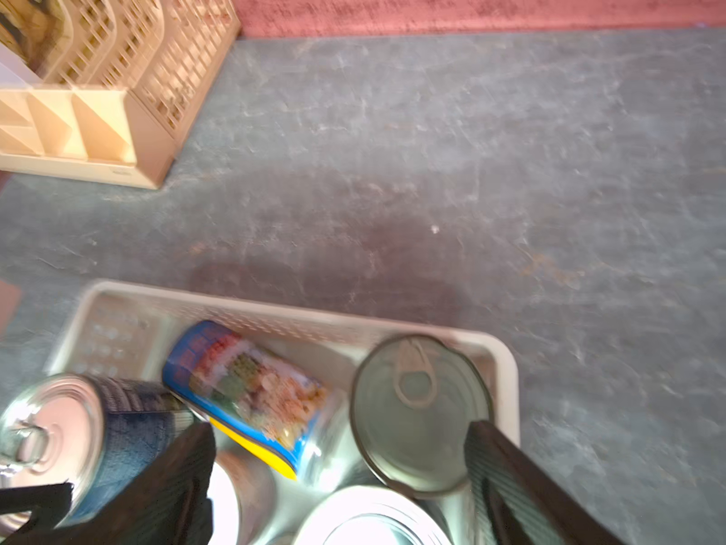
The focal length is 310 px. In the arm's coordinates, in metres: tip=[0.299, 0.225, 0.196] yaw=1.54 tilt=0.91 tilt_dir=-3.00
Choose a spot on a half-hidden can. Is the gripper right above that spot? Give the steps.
Half-hidden can: at (82, 430)
Where the gripper would land: (367, 432)
Error right in the picture ≈ -0.178 m
Error up in the picture ≈ -0.001 m
Picture right, in the arm's axes = (cos(yaw), sin(yaw)) = (cos(1.54), sin(1.54)) = (0.031, 1.000)
Picture up, in the arm's axes = (-sin(yaw), cos(yaw)) = (-1.000, 0.031)
Move = error right × picture right + error up × picture up = -0.178 × (0.031, 1.000) + (-0.001) × (-1.000, 0.031) = (-0.005, -0.178) m
Goal = tip + move = (0.299, 0.225) + (-0.005, -0.178) = (0.294, 0.047) m
Distance to move = √((-0.005)² + (-0.178)²) = 0.178 m
Lined up (within 0.02 m)? 0.178 ≥ 0.02, so no
